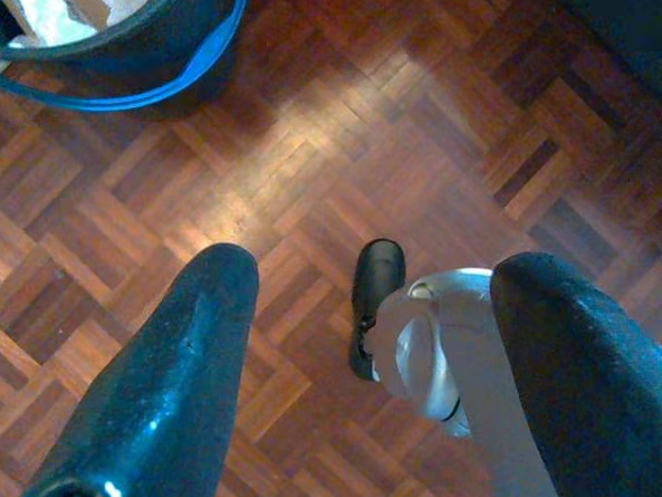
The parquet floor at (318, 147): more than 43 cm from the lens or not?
Yes
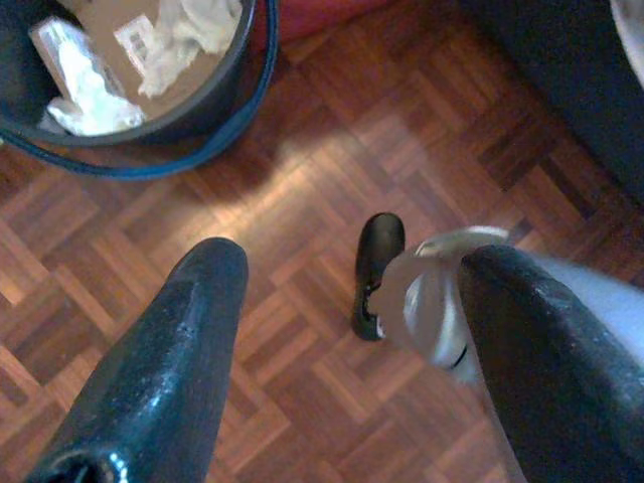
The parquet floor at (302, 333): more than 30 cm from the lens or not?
Yes
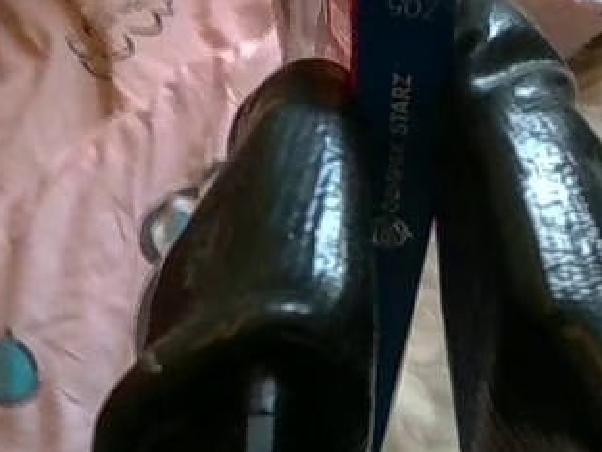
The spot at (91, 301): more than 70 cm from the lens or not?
No
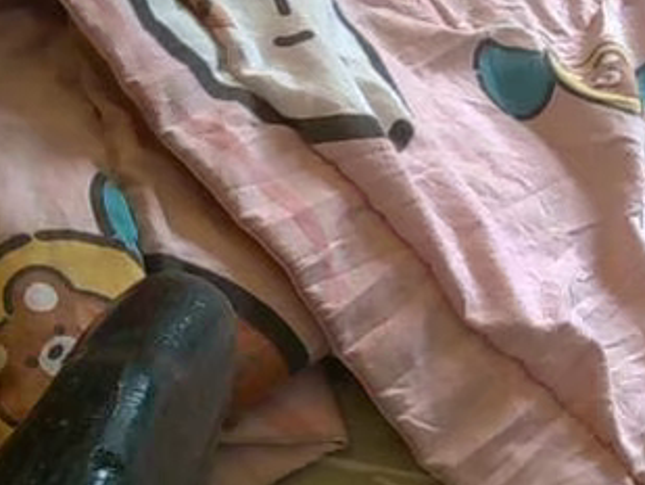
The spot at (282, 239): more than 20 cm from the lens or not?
Yes
